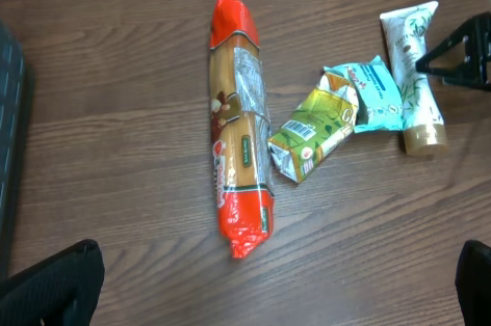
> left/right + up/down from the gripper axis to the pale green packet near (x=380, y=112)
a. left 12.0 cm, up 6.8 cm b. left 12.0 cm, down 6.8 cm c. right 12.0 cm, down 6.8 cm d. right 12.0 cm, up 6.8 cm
c.
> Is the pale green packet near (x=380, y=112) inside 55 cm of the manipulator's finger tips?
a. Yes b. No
a.
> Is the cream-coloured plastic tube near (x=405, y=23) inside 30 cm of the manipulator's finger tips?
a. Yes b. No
b.
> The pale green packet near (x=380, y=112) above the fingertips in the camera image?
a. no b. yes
b.
